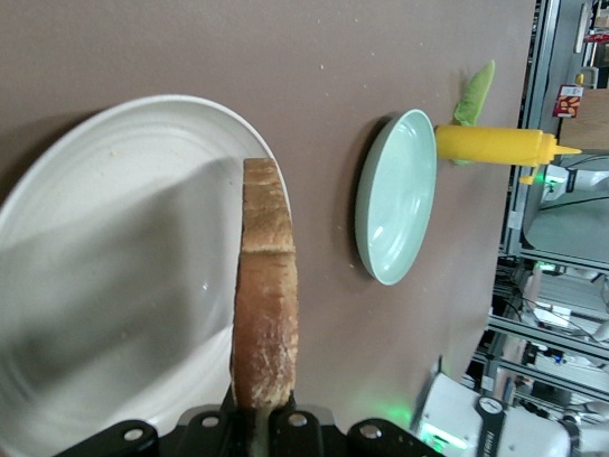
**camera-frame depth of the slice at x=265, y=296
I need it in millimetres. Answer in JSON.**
{"answer_mm": 118}

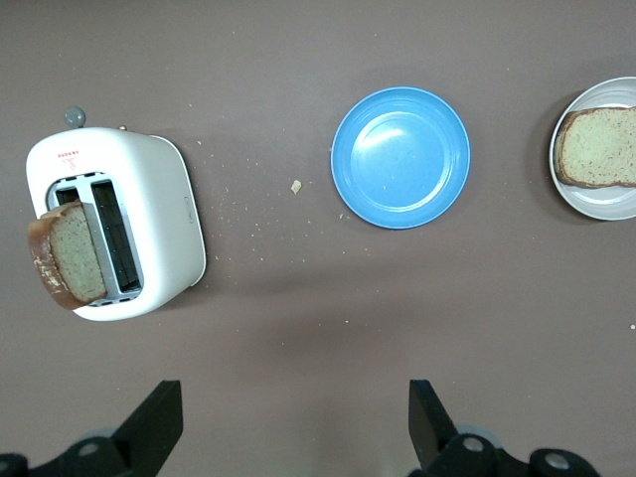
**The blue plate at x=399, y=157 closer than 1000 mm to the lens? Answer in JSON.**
{"answer": true}

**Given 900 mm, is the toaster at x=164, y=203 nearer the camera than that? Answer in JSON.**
{"answer": true}

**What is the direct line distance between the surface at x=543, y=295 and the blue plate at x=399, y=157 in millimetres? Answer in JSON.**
{"answer_mm": 316}

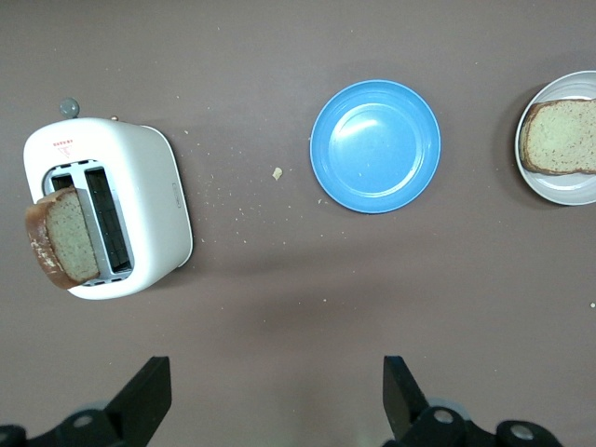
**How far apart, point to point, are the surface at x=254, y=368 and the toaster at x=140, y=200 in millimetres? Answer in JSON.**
{"answer_mm": 366}

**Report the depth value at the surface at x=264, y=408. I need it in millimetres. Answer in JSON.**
{"answer_mm": 653}

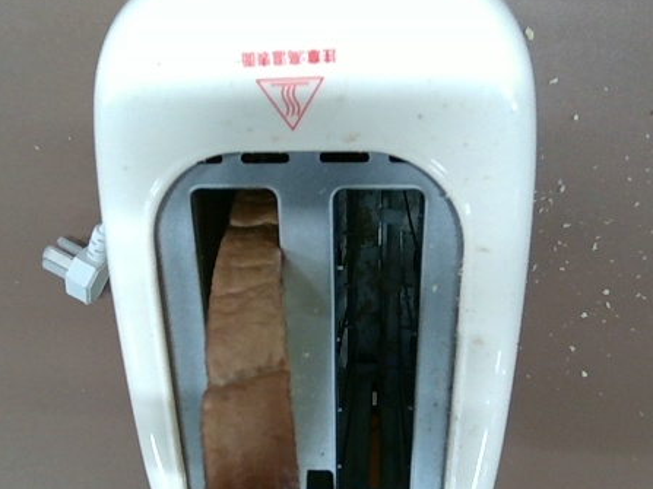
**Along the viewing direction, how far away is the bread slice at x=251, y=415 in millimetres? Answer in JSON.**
{"answer_mm": 114}

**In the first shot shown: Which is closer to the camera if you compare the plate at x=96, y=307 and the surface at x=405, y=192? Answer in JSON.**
{"answer": "plate at x=96, y=307"}

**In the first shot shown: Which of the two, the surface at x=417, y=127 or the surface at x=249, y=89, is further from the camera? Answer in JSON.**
{"answer": "surface at x=417, y=127"}

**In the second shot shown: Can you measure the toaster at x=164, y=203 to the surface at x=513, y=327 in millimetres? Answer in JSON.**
{"answer_mm": 551}

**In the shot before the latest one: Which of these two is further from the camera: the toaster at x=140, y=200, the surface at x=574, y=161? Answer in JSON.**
{"answer": "surface at x=574, y=161"}

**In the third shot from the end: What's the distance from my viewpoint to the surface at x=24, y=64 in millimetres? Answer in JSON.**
{"answer_mm": 561}

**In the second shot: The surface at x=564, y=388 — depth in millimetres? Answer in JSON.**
{"answer_mm": 627}

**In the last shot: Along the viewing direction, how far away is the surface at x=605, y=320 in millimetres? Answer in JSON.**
{"answer_mm": 333}

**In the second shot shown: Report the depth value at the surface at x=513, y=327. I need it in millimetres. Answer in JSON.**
{"answer_mm": 612}

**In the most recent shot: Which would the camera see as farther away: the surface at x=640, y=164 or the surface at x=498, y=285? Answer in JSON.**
{"answer": "surface at x=640, y=164"}

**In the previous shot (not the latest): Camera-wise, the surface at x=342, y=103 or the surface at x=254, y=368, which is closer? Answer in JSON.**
{"answer": "surface at x=342, y=103"}

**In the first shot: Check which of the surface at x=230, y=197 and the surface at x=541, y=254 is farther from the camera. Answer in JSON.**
{"answer": "surface at x=541, y=254"}

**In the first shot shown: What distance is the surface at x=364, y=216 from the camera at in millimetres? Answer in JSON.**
{"answer_mm": 431}

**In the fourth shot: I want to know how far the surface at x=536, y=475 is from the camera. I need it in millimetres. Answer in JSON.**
{"answer_mm": 371}

